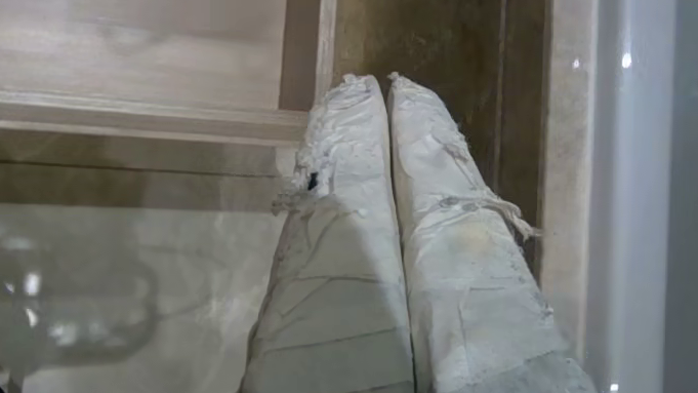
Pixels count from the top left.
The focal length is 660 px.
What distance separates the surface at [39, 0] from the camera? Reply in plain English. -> The surface at [39, 0] lies at roughly 61.6 centimeters from the camera.
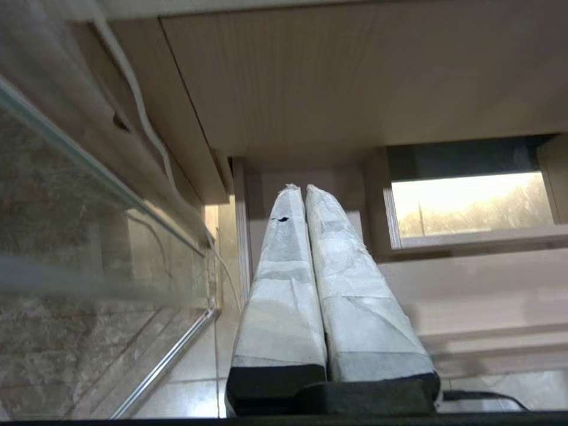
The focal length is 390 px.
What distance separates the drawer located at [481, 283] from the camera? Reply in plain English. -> The drawer located at [481, 283] lies at roughly 73.1 centimeters from the camera.
